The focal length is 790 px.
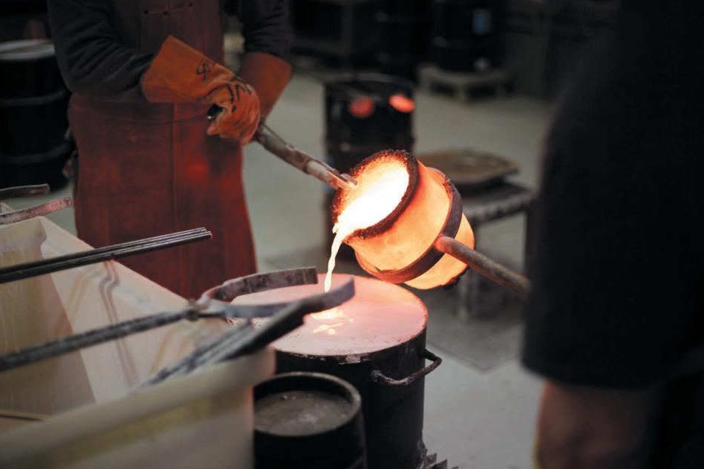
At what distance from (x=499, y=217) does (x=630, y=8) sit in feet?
9.35

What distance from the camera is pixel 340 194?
6.10 feet

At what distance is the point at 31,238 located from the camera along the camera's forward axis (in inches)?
69.3

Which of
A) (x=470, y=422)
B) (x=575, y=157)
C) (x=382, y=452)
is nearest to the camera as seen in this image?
(x=575, y=157)

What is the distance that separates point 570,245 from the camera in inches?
39.6

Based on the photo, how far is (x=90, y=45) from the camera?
88.0 inches

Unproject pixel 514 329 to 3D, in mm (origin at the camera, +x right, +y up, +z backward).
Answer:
(784, -457, -3801)

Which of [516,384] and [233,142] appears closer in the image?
[233,142]

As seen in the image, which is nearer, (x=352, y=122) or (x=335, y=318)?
(x=335, y=318)

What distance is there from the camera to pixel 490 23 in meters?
7.69

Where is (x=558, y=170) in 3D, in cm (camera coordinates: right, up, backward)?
(26, 8, -100)

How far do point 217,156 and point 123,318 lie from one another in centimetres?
114

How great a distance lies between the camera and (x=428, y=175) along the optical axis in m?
1.72

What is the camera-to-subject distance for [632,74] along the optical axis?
0.97 m

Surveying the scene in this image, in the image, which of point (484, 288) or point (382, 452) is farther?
point (484, 288)

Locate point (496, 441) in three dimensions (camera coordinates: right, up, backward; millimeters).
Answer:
(541, -776, -2963)

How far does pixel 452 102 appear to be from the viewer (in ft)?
26.0

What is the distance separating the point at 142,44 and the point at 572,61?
6167 mm

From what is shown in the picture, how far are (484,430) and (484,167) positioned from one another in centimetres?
153

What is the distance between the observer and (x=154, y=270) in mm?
2469

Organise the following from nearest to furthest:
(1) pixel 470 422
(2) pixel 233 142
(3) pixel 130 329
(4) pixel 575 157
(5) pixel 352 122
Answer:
(4) pixel 575 157 < (3) pixel 130 329 < (2) pixel 233 142 < (1) pixel 470 422 < (5) pixel 352 122

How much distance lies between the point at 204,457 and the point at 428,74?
23.8 feet

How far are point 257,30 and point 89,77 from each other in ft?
2.10
